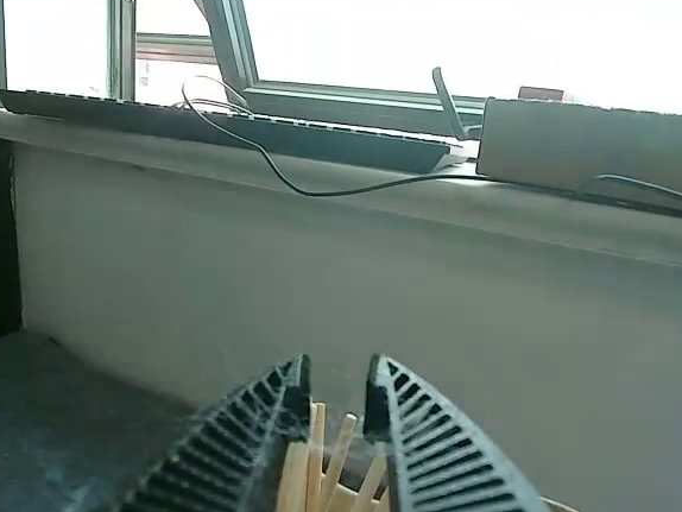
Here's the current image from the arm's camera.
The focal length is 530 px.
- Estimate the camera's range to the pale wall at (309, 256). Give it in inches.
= 18.0
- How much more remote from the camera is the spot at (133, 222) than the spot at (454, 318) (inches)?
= 5.8
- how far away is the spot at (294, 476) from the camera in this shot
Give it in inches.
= 8.4
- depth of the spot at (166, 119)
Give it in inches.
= 17.5
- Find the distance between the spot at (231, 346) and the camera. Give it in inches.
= 20.5
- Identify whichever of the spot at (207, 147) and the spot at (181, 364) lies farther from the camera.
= spot at (181, 364)
